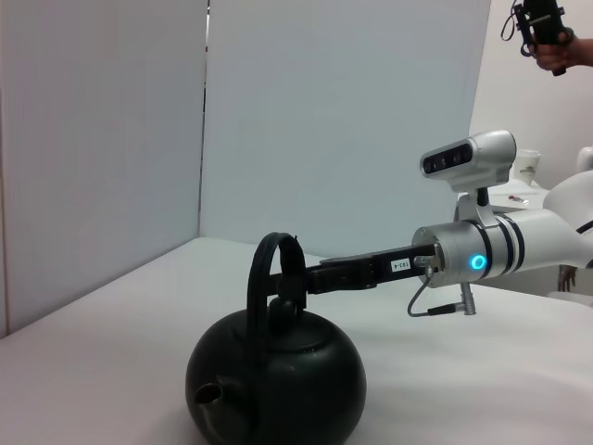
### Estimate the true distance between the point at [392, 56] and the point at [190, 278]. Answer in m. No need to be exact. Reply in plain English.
A straight line from the point at [392, 56] to the point at [190, 278] would be 0.41 meters long.

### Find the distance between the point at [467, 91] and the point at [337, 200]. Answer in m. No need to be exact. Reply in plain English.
Straight-line distance, the point at [467, 91] to the point at [337, 200]: 0.24 meters.

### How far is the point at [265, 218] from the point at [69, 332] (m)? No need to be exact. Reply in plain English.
The real-world distance between the point at [265, 218] and the point at [69, 332] is approximately 0.39 meters.

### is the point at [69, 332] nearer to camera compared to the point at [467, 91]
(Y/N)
Y

